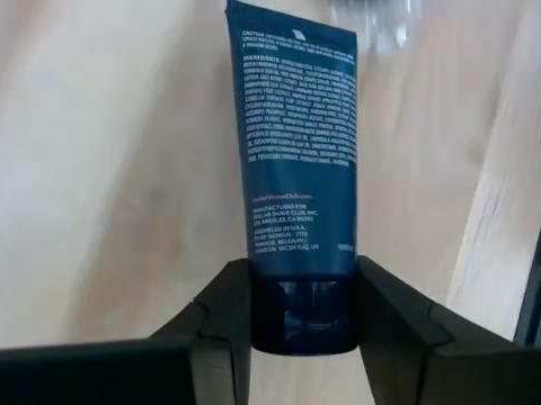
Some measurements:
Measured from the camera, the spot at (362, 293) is 8.8 cm away.
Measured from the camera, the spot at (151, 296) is 11.6 cm away.
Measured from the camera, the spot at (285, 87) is 8.8 cm away.
